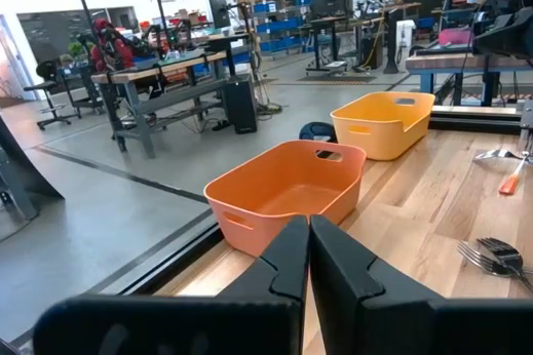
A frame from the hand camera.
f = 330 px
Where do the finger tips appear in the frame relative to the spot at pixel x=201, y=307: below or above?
above
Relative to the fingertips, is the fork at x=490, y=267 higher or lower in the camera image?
lower
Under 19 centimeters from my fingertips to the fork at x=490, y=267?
no
